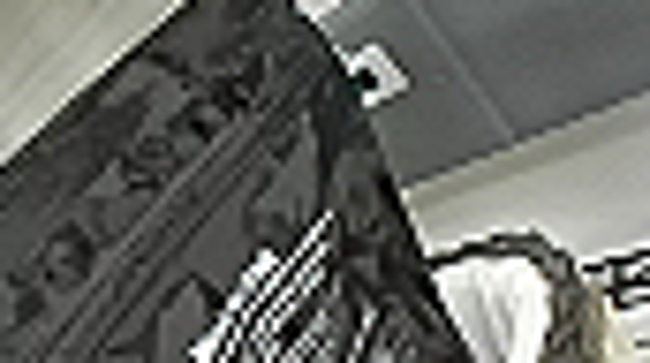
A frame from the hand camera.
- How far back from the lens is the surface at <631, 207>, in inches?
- 18.8 in
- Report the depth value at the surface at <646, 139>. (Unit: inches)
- 17.5 in
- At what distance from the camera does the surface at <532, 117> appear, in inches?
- 16.2 in
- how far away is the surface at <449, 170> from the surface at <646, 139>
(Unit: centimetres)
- 11.2 cm
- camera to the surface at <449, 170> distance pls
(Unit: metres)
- 0.449 m
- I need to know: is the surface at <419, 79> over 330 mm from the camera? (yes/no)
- yes
